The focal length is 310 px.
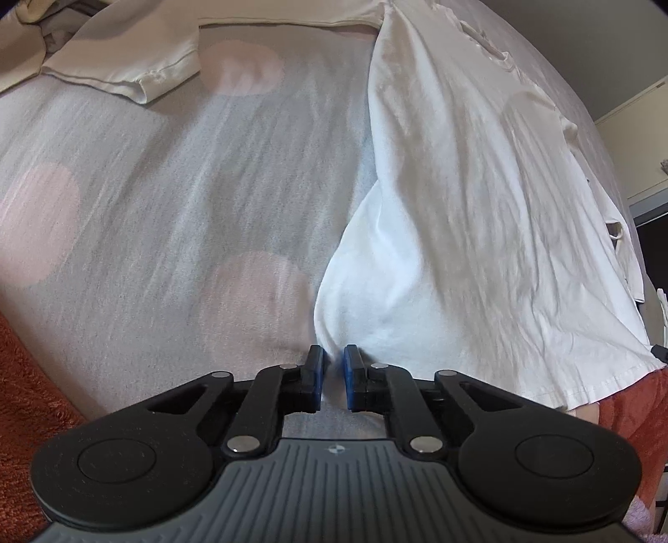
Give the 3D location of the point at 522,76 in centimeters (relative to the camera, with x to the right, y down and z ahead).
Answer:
(39.4, -42.5, 46.9)

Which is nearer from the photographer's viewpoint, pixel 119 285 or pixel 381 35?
pixel 119 285

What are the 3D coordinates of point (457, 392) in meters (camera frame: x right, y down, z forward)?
(0.035, 0.033, 0.081)

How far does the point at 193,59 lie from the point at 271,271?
16.4 cm

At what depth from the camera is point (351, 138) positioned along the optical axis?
20.7 cm

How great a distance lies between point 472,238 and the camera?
226 mm

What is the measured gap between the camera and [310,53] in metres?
0.218

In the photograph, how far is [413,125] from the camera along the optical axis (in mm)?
231

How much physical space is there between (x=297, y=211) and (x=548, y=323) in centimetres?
25.6

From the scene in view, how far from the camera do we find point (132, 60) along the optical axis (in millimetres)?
146

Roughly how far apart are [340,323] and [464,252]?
0.369 feet

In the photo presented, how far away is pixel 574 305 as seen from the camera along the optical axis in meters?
0.290

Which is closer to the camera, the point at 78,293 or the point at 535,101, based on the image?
the point at 78,293

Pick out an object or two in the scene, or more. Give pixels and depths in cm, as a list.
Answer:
- shirt (479, 217): 23.9 cm

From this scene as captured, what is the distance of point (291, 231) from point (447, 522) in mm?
156

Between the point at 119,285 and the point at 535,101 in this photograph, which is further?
the point at 535,101

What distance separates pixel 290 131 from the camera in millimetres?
187

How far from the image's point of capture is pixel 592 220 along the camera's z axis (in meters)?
0.390
